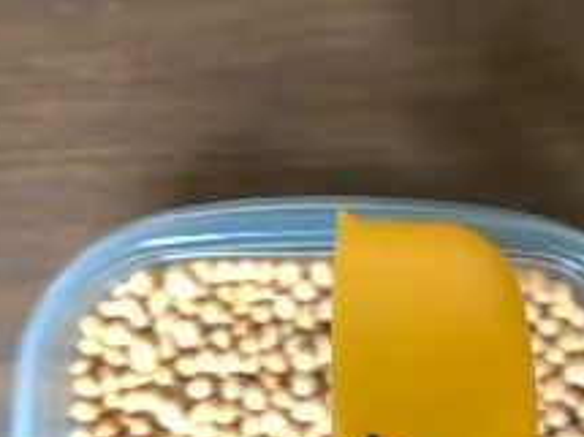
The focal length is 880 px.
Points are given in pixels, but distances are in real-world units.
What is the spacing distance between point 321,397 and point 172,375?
3.9cm

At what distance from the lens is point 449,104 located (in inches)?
11.22

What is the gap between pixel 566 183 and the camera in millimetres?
283

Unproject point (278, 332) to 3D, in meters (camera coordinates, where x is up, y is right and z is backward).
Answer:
(-0.030, -0.003, -0.229)

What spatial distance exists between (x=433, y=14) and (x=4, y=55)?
14.0 centimetres

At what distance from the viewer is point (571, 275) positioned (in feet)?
0.710

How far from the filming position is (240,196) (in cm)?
28.5

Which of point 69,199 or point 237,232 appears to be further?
point 69,199

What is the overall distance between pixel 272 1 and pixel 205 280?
0.108 m

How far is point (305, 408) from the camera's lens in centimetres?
22.6

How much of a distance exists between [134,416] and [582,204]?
15.6 cm

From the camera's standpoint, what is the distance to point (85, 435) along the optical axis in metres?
0.221

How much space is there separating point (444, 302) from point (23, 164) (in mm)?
204

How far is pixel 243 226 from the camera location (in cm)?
21.4

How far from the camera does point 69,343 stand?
217 millimetres

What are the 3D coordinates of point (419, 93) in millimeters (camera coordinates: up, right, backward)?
(41, 42, -286)

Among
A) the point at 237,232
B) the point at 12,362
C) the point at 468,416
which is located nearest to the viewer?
the point at 468,416

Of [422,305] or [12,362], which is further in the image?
[12,362]

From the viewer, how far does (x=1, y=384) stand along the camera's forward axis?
11.12 inches

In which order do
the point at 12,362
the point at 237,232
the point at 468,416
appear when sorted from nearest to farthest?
the point at 468,416
the point at 237,232
the point at 12,362

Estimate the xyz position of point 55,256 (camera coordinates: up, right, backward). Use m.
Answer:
(-0.012, -0.075, -0.285)

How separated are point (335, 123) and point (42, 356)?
0.123 metres

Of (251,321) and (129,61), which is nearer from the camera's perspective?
(251,321)
